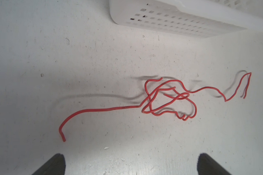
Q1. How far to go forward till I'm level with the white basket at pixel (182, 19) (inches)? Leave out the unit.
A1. 5

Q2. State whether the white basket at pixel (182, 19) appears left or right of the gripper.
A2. right

